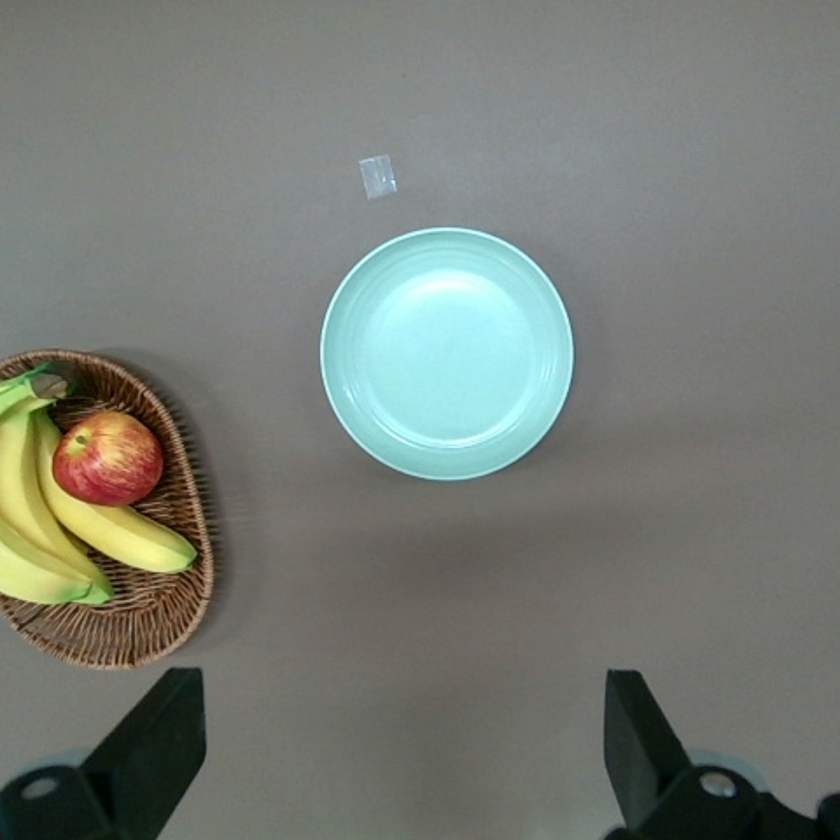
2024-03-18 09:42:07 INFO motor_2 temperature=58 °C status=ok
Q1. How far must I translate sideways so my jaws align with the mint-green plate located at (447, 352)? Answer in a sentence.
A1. Laterally, the mint-green plate located at (447, 352) lies away from the gripper tips by 0.7 centimeters to the right.

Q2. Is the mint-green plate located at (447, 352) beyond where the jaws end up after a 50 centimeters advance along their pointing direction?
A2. No.

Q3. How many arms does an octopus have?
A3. Eight

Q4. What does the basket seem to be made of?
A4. Woven wicker

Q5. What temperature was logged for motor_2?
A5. The logged temperature for motor_2 was 58 °C.

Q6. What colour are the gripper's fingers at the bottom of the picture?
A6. Black

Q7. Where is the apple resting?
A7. The apple is resting on the bananas in the basket.

